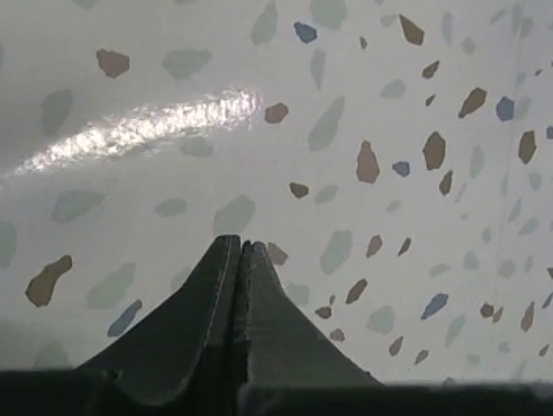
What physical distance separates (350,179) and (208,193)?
0.221 ft

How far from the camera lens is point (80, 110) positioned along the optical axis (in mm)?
188

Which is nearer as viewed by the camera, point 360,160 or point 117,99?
point 117,99

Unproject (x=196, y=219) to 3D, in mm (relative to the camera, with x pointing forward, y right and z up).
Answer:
(226, -30, -4)

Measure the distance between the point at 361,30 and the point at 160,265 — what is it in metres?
0.12

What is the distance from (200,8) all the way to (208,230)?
0.08 meters

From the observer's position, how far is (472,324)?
35.3 cm

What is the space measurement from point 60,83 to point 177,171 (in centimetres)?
5.1

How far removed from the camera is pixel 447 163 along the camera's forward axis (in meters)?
0.29

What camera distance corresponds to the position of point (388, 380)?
0.33 m

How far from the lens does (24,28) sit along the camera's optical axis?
0.558 ft

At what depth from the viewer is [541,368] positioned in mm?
417

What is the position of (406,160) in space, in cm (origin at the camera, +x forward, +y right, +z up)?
(27.6, 5.9, 2.2)

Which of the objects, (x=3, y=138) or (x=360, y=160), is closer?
(x=3, y=138)

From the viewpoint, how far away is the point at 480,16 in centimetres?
26.7

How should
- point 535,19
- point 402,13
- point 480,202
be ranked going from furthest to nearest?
1. point 480,202
2. point 535,19
3. point 402,13

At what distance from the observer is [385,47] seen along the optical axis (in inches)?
9.63

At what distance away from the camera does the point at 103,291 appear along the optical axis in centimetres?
21.7

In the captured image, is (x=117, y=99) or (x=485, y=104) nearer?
(x=117, y=99)

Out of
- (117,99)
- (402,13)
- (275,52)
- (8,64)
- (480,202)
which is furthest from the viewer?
(480,202)

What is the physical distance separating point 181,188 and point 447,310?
182 mm

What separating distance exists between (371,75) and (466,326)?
17.2 cm

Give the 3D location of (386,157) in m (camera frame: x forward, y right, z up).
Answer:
(0.267, 0.048, 0.023)
